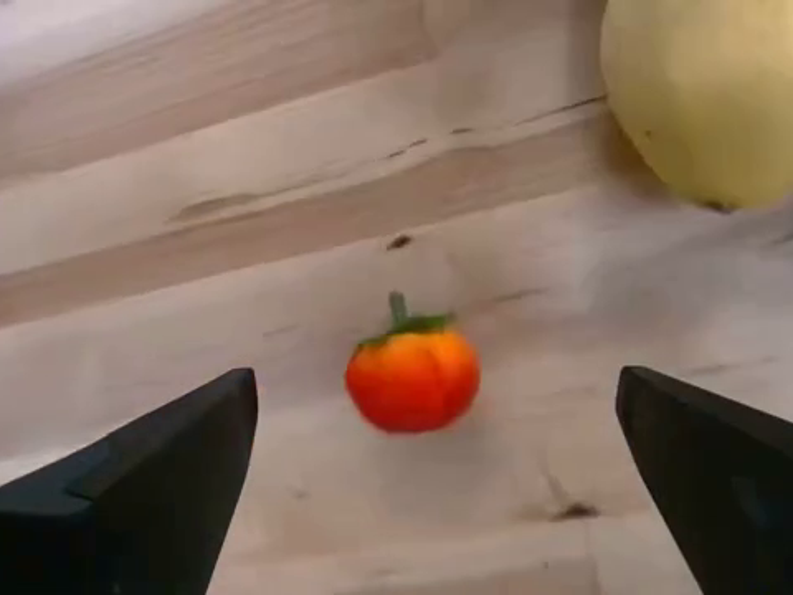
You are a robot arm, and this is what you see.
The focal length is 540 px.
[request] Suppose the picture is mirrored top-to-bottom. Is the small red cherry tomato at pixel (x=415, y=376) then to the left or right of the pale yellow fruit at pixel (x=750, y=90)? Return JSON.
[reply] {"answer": "left"}
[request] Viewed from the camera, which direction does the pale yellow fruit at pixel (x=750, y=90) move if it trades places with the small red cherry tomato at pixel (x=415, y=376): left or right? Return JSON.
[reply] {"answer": "left"}
